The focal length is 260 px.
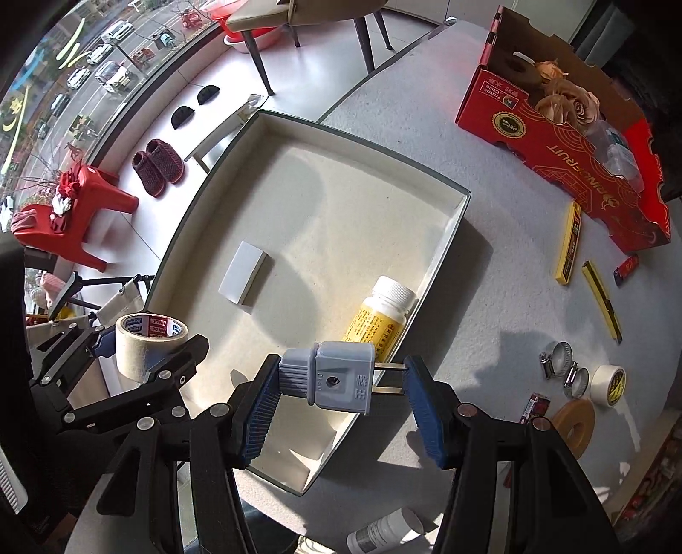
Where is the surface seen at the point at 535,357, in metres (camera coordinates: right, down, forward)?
(0.179, 0.064, 0.193)

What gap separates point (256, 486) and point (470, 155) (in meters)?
0.393

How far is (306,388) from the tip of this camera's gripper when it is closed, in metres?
0.031

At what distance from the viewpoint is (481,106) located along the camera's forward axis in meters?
0.173

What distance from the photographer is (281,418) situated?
203mm

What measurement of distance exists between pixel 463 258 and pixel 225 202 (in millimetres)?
220

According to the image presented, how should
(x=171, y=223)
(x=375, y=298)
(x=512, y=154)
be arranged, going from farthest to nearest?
(x=171, y=223), (x=512, y=154), (x=375, y=298)

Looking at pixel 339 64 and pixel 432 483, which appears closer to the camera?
pixel 432 483

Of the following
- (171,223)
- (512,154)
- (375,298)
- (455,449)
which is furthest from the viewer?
(171,223)

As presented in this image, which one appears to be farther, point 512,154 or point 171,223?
point 171,223

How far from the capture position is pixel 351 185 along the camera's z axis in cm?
21.1

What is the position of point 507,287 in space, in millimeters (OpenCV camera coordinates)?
(144, -2, 201)

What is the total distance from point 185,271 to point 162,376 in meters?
0.143

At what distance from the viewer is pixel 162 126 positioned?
2.812 feet

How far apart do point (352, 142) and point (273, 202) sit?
84mm

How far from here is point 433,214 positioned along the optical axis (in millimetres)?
206

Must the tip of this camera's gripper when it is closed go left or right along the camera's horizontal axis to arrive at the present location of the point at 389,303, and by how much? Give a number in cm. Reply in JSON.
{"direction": "right", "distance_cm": 2.9}

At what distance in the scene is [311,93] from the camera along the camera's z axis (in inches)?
31.58

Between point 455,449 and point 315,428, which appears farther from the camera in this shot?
point 315,428

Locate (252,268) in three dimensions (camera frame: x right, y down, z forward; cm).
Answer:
(-7.3, -1.7, 20.2)

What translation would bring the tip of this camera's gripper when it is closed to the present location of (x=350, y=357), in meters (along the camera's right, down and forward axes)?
(0.001, -0.009, -0.026)

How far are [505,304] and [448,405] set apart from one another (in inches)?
6.45

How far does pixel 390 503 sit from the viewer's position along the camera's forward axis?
0.191m

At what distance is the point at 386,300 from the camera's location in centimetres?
17.4

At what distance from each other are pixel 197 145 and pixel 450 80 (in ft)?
2.348

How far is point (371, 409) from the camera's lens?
20.2cm

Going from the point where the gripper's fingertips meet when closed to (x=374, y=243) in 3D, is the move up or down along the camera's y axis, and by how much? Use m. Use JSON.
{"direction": "up", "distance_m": 0.073}
